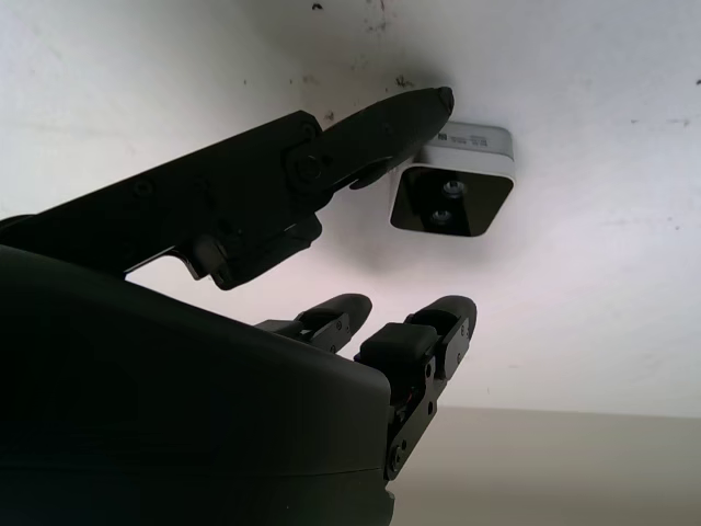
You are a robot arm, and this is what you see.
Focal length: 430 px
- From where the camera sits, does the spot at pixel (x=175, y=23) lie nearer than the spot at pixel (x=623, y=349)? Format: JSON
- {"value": true}
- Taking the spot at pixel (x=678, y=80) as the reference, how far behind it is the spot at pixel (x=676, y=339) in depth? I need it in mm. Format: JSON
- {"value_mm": 182}
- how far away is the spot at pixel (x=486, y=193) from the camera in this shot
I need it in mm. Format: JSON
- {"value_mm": 157}
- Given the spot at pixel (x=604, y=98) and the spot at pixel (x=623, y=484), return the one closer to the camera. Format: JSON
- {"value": "spot at pixel (x=604, y=98)"}
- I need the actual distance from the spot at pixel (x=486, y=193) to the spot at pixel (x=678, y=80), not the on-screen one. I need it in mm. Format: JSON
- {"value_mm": 67}
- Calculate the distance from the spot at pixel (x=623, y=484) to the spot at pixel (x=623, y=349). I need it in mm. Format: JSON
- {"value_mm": 473}
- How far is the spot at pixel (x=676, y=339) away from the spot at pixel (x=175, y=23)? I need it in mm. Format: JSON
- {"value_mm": 369}
